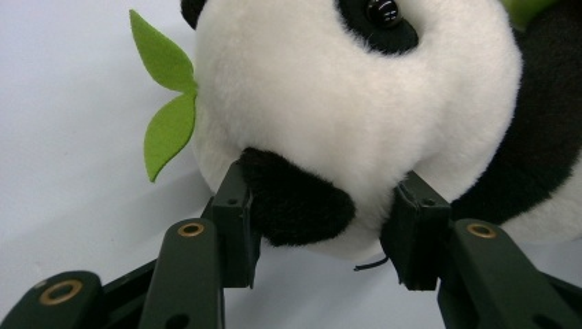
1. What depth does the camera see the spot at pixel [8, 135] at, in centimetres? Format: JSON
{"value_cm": 13.0}
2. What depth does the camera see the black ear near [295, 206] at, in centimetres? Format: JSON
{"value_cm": 8.4}
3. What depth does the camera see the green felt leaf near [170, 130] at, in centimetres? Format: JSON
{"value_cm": 11.4}
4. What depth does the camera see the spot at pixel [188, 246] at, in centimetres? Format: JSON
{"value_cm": 6.3}
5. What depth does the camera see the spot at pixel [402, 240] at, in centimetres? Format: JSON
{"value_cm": 7.8}
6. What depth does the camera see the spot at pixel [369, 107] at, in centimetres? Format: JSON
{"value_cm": 7.8}
